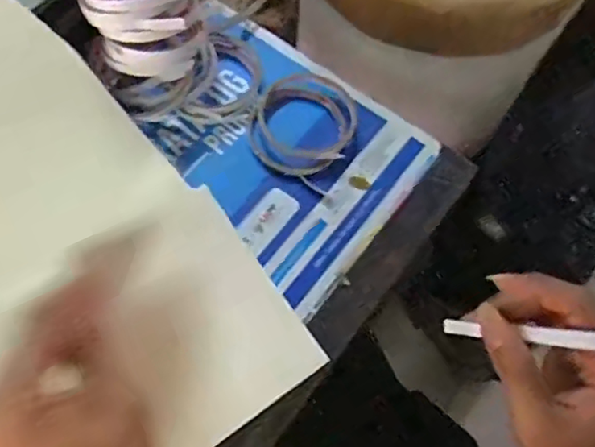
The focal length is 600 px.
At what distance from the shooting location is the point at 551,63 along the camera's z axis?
32.23 inches

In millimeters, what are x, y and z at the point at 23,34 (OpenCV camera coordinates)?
(-205, -141, 433)

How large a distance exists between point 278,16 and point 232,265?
0.720 metres

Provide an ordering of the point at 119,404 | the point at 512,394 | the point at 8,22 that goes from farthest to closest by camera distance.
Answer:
the point at 8,22
the point at 512,394
the point at 119,404

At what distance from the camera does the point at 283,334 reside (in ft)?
1.466

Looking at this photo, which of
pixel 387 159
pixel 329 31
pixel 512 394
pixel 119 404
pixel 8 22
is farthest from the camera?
pixel 329 31

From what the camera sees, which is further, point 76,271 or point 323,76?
point 323,76

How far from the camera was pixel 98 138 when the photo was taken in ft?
1.470

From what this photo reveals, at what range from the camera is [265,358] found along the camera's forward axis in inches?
17.59

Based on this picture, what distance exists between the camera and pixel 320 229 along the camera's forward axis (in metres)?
0.483

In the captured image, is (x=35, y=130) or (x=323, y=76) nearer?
(x=35, y=130)

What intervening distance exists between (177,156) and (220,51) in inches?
4.54

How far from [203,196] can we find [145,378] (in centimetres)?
14.0

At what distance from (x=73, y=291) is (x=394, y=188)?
0.997 feet

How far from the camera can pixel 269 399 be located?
0.442 metres

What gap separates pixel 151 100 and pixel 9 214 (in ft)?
0.473

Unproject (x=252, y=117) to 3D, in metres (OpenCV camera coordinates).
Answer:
(-0.039, -0.092, 0.512)

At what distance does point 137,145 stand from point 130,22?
96mm

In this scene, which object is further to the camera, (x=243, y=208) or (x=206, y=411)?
(x=243, y=208)

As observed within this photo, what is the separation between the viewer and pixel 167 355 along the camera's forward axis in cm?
44.6

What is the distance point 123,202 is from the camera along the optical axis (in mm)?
450

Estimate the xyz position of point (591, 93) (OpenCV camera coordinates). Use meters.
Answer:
(0.394, -0.175, 0.818)

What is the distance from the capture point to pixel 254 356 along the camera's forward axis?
44.8cm
